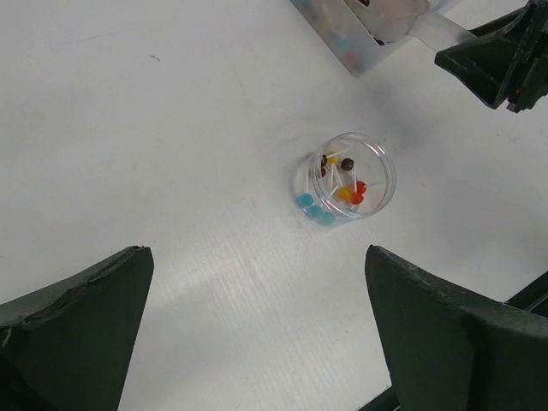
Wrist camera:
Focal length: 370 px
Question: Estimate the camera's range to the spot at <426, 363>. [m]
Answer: 0.095 m

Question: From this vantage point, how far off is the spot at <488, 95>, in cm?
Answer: 33.8 cm

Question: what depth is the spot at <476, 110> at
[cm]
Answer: 50.7 cm

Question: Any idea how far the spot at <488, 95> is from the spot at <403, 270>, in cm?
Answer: 29.6 cm

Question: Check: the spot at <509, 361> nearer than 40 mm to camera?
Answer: nope

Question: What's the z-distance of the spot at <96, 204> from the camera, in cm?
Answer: 33.1 cm

